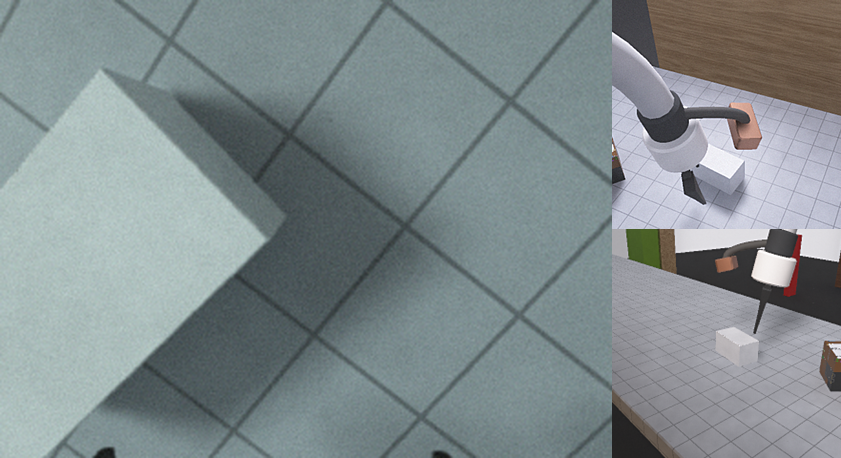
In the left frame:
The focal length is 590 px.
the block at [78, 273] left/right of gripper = left
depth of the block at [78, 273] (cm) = 11.3
